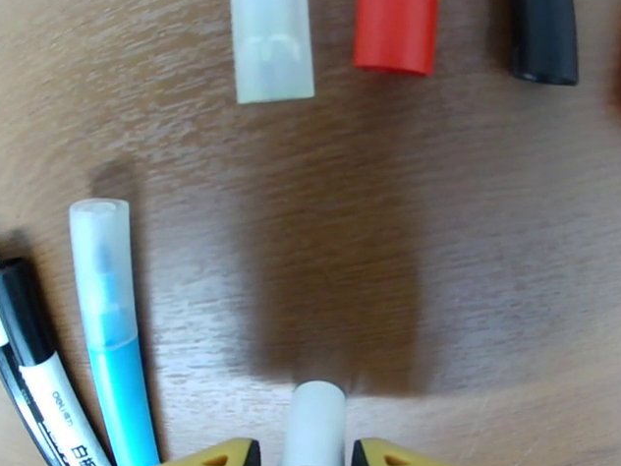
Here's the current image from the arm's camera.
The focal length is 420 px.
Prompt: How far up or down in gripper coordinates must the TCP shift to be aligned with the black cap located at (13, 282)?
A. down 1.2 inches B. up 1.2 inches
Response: B

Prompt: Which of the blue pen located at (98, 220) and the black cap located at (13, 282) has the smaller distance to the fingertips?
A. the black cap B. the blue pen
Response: B

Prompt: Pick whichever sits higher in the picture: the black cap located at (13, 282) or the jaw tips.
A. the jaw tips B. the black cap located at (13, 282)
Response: B

